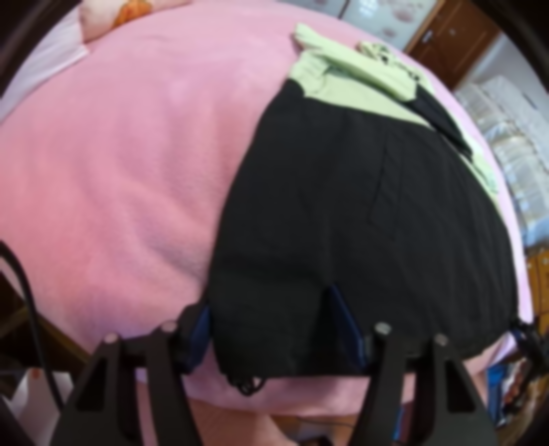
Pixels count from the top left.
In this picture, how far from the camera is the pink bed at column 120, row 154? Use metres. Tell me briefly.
The depth is 0.116 metres.
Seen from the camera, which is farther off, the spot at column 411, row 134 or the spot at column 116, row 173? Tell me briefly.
It's the spot at column 411, row 134.
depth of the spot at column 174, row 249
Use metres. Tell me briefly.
Its depth is about 0.106 metres.
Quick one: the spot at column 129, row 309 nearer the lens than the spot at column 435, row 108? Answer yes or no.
Yes.
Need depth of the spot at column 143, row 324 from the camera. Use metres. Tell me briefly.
The depth is 0.091 metres.
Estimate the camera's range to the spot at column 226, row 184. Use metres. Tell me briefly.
0.128 metres or so.
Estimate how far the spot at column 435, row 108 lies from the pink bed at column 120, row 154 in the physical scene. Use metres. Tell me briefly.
They're about 0.553 metres apart.
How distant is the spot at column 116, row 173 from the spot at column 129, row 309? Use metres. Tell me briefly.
roughly 0.090 metres
